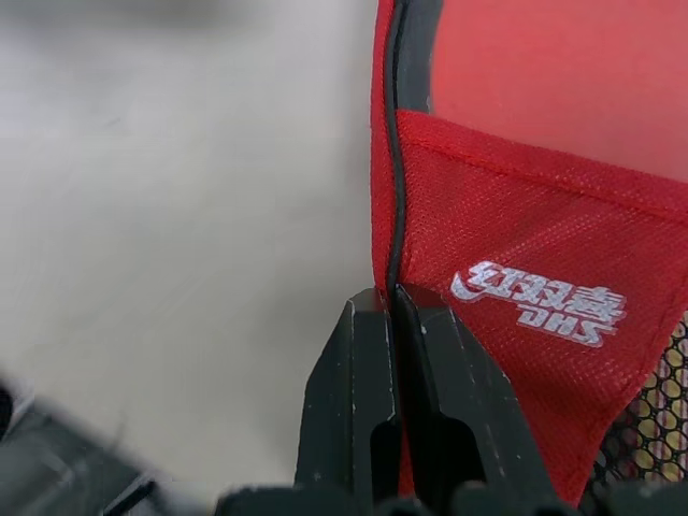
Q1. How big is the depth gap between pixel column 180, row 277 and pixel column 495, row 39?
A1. 21 mm

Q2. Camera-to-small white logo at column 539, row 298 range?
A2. 96 mm

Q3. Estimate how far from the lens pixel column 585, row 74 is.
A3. 113 mm

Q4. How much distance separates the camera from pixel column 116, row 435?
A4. 127 mm

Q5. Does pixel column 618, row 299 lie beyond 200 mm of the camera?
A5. nope

